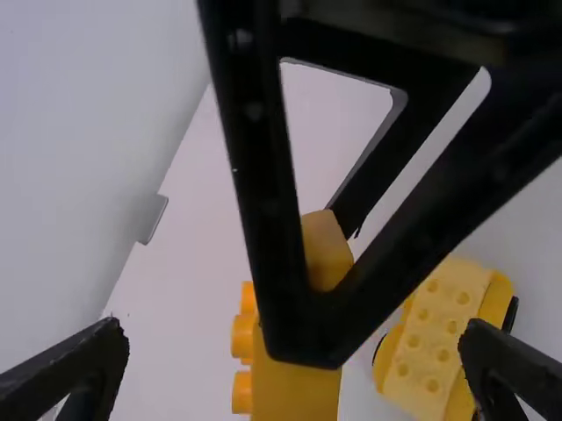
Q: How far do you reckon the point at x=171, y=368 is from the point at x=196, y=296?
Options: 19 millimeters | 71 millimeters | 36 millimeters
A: 71 millimeters
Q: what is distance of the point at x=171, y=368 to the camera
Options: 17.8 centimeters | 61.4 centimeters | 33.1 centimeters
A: 33.1 centimeters
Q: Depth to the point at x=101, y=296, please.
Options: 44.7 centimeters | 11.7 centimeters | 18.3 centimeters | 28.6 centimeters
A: 44.7 centimeters
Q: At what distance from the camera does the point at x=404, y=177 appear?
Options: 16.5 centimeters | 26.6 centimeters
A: 26.6 centimeters
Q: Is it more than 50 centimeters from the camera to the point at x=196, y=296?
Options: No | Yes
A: No
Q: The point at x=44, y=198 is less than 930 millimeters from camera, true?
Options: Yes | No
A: Yes
